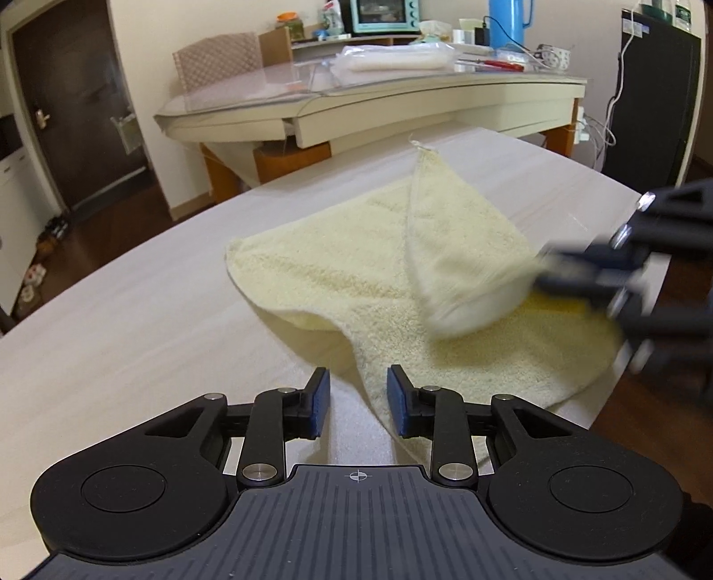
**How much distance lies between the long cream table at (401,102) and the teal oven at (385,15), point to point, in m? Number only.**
1.603

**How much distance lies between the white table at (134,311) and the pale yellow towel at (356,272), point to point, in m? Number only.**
0.190

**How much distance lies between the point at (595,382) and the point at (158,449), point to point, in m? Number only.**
0.205

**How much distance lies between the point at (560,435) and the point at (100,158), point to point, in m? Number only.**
3.429

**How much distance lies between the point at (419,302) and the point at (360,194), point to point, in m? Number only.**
0.166

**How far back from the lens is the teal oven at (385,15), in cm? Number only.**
136.4

